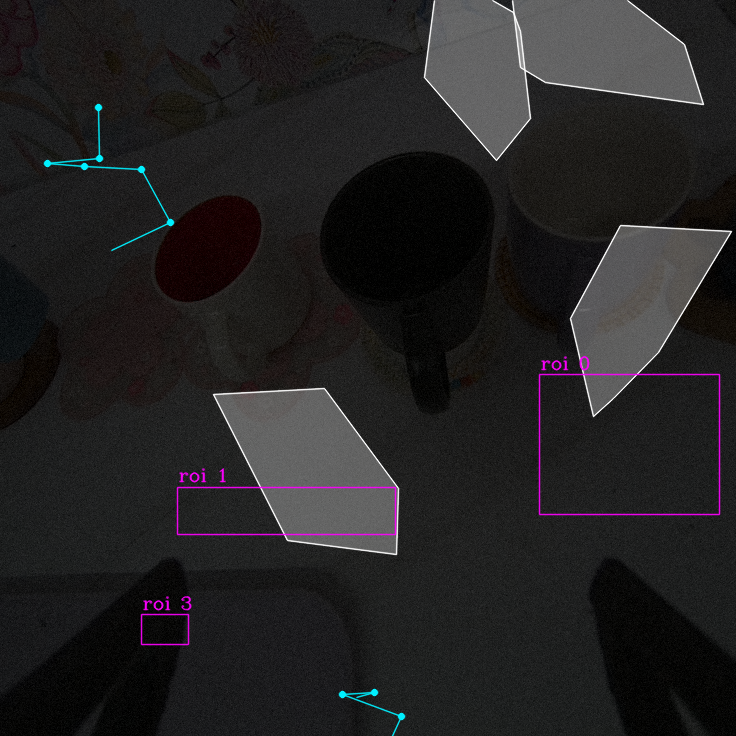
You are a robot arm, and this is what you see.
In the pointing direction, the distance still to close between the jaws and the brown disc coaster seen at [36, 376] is 26.0 centimeters.
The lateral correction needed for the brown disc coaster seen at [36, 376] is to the left.
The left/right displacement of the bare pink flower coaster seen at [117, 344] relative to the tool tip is 23.7 centimeters left.
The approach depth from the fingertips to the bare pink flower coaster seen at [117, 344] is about 27.3 centimeters.
